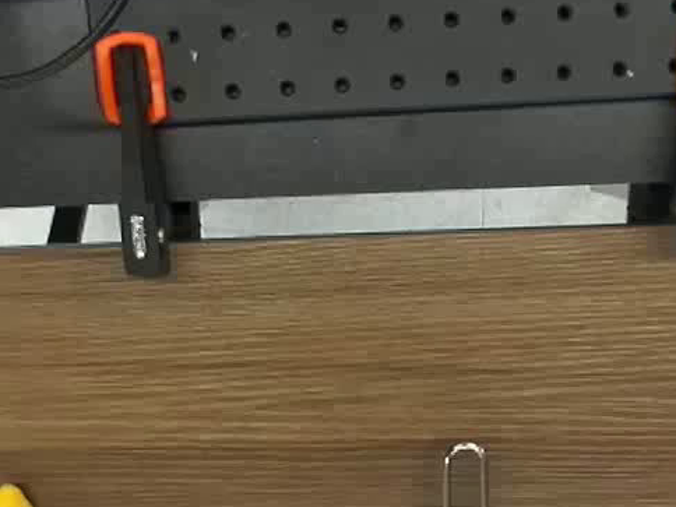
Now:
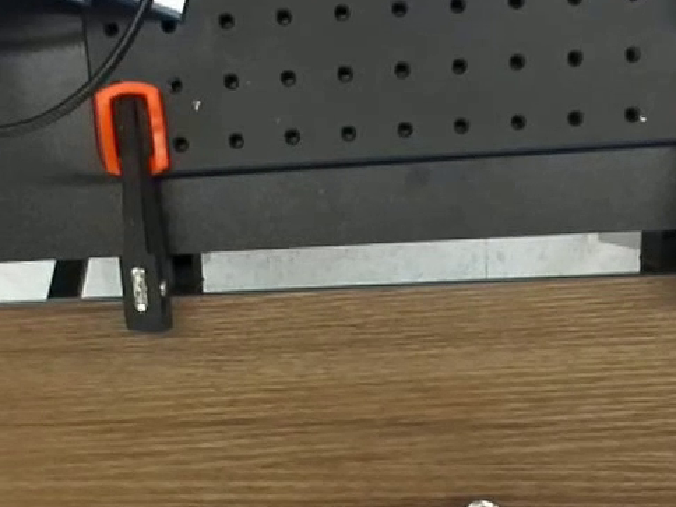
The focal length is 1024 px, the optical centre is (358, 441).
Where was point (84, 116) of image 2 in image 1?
[85, 66]
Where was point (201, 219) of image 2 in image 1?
[199, 168]
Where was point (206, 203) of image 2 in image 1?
[203, 152]
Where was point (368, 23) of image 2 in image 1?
out of view
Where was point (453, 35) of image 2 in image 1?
out of view
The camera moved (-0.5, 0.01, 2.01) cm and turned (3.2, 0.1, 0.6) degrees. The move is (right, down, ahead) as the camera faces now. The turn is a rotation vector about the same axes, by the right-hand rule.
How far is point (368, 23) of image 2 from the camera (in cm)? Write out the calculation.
Match in image 1: out of view, so can't triangulate
Estimated depth: about 44.0 cm
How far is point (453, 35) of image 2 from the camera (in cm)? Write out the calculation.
Match in image 1: out of view, so can't triangulate
Estimated depth: about 44.1 cm
